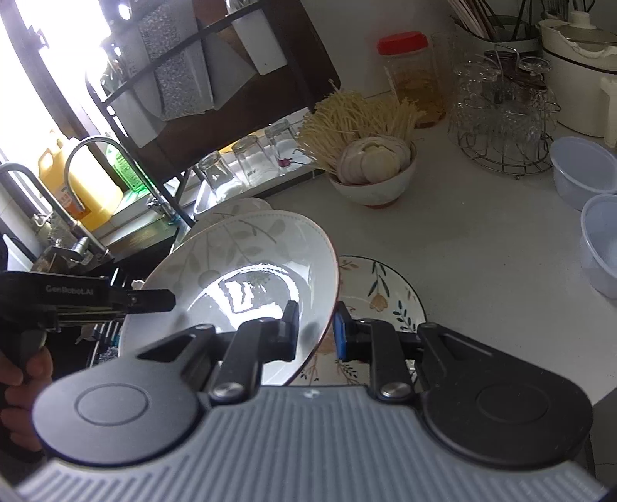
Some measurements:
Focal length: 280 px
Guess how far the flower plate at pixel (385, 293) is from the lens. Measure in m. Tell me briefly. 0.266 metres or so.
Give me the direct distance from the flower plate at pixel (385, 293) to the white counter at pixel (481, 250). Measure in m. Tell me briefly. approx 0.118 metres
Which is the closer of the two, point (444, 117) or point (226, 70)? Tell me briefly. Should be point (226, 70).
